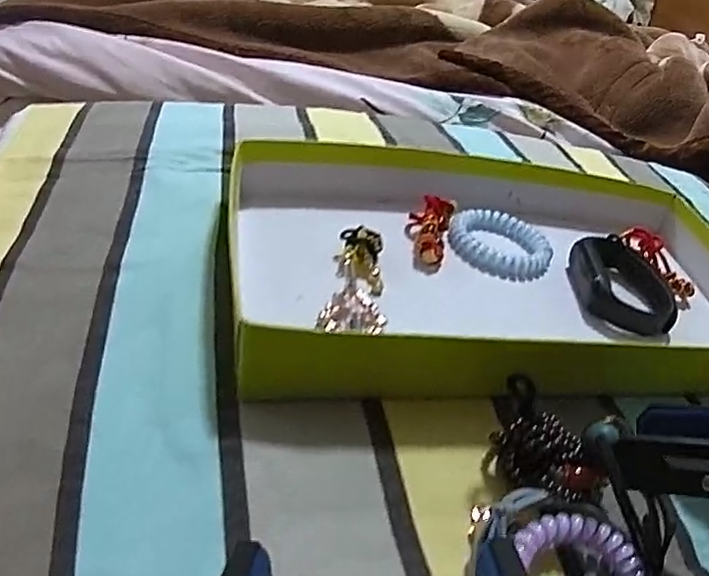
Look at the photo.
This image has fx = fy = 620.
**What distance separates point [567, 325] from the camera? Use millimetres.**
About 275 millimetres

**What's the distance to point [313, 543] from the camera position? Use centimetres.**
About 16.8 centimetres

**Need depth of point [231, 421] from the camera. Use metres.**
About 0.201 metres

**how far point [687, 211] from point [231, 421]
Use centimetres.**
About 31.4 centimetres

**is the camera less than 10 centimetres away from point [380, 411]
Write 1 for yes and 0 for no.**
0

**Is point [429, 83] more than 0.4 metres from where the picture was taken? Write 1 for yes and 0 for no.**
1

